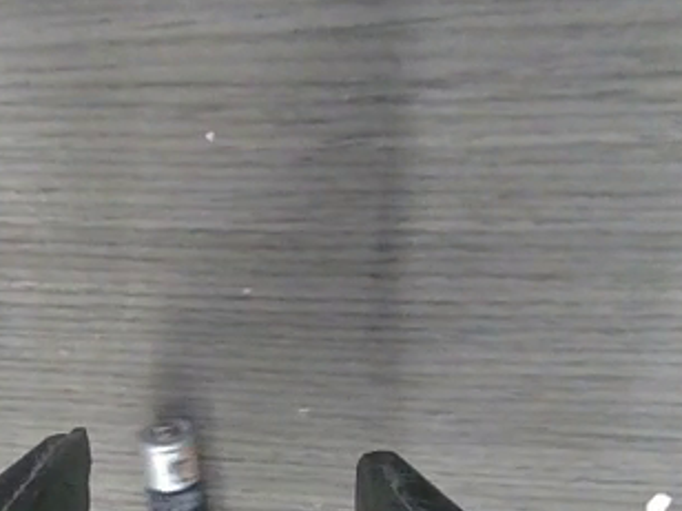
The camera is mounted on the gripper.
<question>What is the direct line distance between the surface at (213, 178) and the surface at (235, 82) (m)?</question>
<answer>roughly 0.015 m</answer>
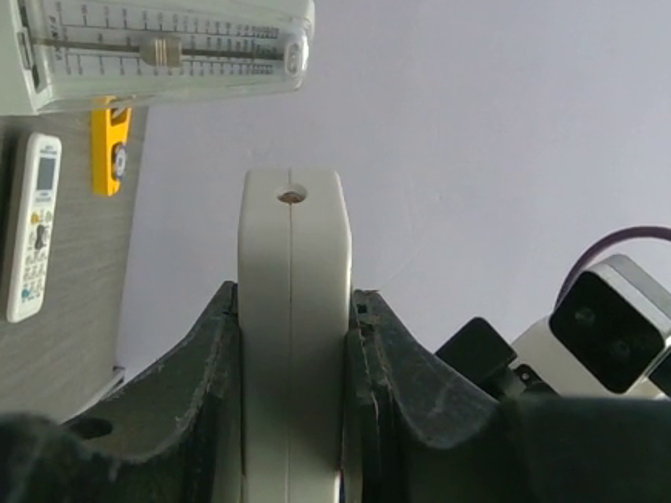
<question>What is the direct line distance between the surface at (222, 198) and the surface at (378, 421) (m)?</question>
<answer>roughly 0.792 m</answer>
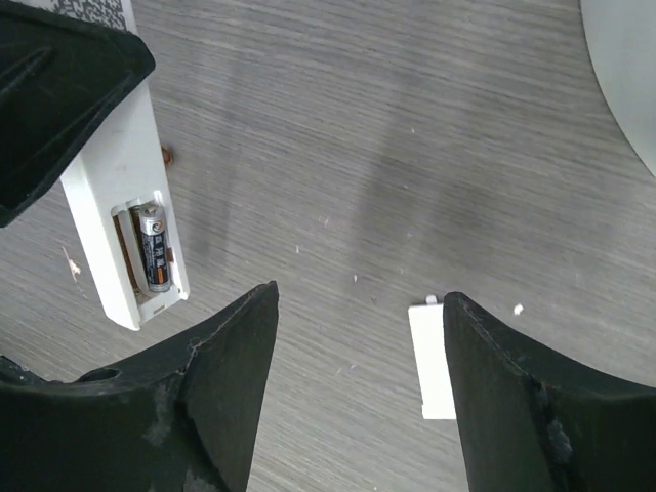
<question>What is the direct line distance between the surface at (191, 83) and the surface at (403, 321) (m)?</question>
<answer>roughly 0.168 m</answer>
